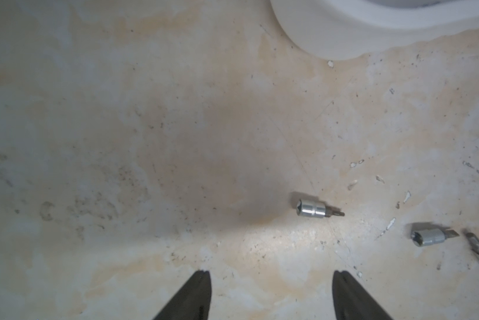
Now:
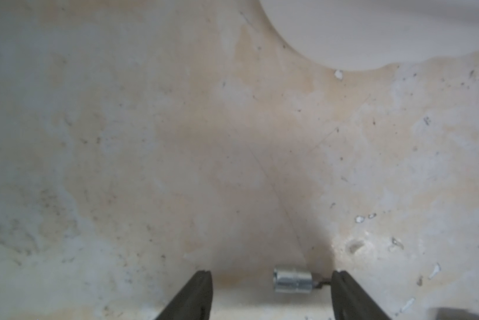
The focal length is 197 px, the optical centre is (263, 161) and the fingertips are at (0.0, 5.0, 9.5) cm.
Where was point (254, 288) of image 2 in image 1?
[283, 224]
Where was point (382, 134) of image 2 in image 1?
[363, 103]
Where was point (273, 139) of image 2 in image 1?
[289, 113]
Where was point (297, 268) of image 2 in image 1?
[315, 201]
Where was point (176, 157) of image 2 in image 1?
[220, 132]
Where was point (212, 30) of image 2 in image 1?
[241, 38]
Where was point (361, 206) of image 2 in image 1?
[353, 155]
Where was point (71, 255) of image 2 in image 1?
[144, 215]
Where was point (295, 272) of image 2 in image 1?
[314, 203]
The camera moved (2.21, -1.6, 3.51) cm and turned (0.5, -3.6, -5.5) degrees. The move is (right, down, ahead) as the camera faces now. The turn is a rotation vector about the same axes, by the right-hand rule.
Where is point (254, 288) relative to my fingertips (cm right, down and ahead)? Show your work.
Same point in image 1: (283, 224)
Lens distortion: small
Without the rotation = (283, 224) rotated by (-0.5, 3.6, 5.5) degrees = (289, 229)
Disparity in y = 229 − 288 = -59 px
Pixels from centre = 229 − 161 = 68 px
Depth = (focal length × move down − pixels from centre × move ahead) ÷ disparity = (197 × (-1.6) − 68 × 3.51) ÷ (-59) = (-315.2 − 238.68) ÷ (-59) = -553.88 ÷ (-59) = 9.4 cm
Right of the camera ≈ -0.4 cm
Down from the camera ≈ 5.7 cm
Offset = (right, down, depth) − fingertips = (-0.4, 5.7, 9.4) − (0.0, 5.0, 9.5) = (-0.4, 0.7, -0.1) cm
Between the fingers? yes
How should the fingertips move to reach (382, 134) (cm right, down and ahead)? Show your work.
Same point in image 1: (363, 103)
Lens distortion: small, but non-square pixels can throw off triangulation
Depth by eye ≈ 8.8 cm
Right of the camera = (x − centre x) × depth ÷ focal length = (382 − 263) × 8.8 ÷ 197 = 5.3 cm
Down from the camera = (y − centre y) × depth ÷ focal length = (134 − 161) × 8.8 ÷ 197 = -1.2 cm
Offset = (right, down, depth) − fingertips = (5.3, -1.2, 8.8) − (0.0, 5.0, 9.5) = (5.3, -6.2, -0.7) cm
Between the fingers? no
